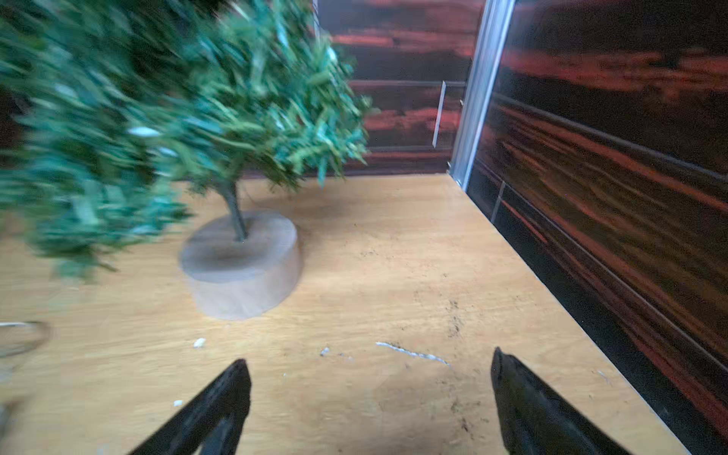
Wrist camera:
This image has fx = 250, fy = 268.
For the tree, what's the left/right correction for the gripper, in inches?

4.2 inches left

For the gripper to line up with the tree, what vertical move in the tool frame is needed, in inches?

3.4 inches up

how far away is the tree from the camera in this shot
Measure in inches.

approximately 5.2 inches

